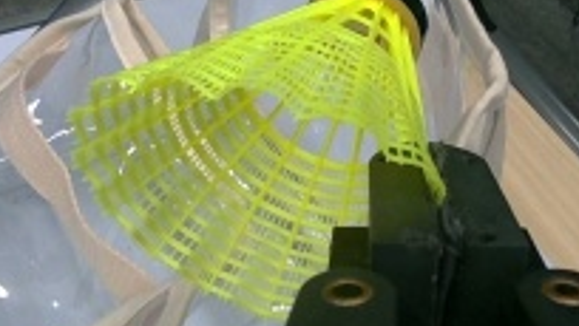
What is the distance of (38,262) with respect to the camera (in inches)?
14.17

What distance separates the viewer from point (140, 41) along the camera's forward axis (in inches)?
11.43

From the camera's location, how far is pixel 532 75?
134.1 cm

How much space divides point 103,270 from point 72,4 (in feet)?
0.440

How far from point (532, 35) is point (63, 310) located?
1.344m

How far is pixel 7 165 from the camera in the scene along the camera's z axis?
35.2 cm

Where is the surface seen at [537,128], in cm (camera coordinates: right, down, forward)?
(19.5, -2.7, 46.4)

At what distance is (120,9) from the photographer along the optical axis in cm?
28.4

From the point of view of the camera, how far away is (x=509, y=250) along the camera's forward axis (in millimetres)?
75

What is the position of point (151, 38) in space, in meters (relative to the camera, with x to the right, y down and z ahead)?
(-0.063, -0.058, 0.297)

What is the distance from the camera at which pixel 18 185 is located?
38.3 cm

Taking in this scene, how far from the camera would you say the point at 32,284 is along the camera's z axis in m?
0.352

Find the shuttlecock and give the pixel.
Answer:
(268,151)

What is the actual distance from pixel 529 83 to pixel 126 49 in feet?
4.012
